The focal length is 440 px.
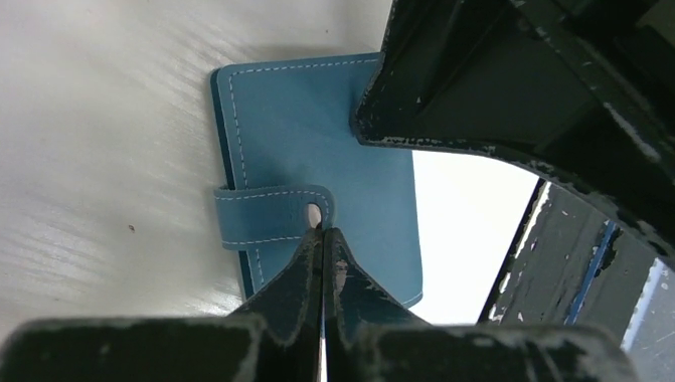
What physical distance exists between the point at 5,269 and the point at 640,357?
35.4cm

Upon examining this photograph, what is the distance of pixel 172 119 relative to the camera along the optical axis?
15.0 cm

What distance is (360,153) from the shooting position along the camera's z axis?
16.3cm

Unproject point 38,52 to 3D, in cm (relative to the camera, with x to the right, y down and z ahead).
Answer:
(-9.3, -4.3, 13.1)

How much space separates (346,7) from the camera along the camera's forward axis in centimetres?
17.1

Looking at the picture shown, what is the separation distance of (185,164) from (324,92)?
0.183 ft

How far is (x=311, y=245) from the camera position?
12.1cm

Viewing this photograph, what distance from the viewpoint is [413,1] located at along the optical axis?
119 mm

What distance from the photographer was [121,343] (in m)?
0.032

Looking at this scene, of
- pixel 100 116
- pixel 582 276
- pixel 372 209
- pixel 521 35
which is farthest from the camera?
pixel 582 276

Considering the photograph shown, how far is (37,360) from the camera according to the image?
0.103 feet

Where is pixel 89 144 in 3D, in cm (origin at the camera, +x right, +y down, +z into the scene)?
(-8.2, -1.5, 14.1)

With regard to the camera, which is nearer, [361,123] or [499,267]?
[361,123]

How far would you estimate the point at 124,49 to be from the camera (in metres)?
0.141

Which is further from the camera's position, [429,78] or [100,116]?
[100,116]

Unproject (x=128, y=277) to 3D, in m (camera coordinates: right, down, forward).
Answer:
(-0.074, 0.031, 0.152)

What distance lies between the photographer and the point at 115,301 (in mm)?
152

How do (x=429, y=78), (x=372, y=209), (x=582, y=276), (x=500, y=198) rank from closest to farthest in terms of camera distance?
(x=429, y=78) → (x=372, y=209) → (x=500, y=198) → (x=582, y=276)

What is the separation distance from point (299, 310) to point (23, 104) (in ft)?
0.378

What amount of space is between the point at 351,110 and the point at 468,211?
0.296 ft

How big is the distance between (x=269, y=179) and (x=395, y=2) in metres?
0.069

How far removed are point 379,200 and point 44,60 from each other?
12.3cm
